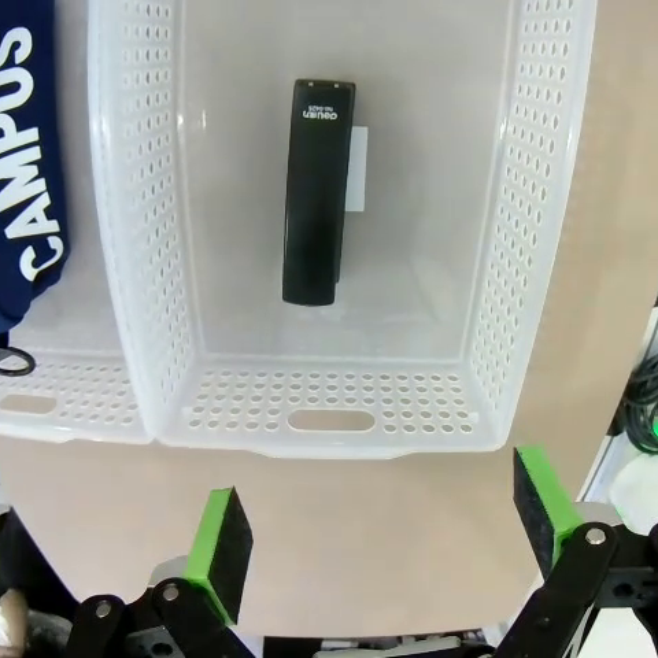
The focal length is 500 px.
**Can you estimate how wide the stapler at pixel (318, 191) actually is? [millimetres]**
28 millimetres

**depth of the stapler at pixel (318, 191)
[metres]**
0.235 metres

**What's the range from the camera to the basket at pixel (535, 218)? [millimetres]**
237 millimetres

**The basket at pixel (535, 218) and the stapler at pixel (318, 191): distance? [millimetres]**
109 millimetres

